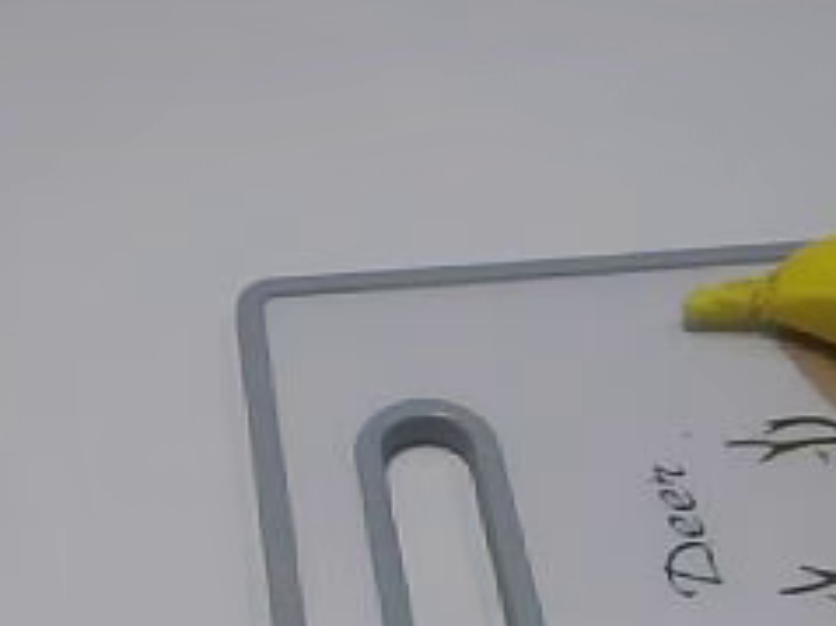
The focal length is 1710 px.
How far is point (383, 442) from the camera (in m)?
0.47
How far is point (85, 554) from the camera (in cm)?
44.6
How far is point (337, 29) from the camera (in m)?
0.61
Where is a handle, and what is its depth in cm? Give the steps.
Location: (418, 424)
Edges: (375, 581), (522, 548)
Span in the image = √((522 − 375)² + (581 − 548)²) = 151 px
Actual span ≈ 3.9 cm
Distance = focal length × actual span / span in the image = 1710 × 3.9 / 151 = 44.2 cm
